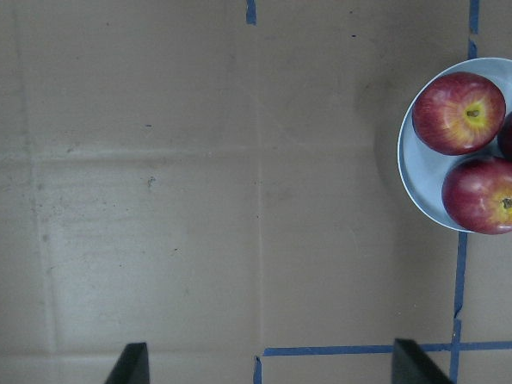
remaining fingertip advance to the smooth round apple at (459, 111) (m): 0.220
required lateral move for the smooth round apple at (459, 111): right
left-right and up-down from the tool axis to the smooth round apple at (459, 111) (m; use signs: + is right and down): (0.188, -0.124)
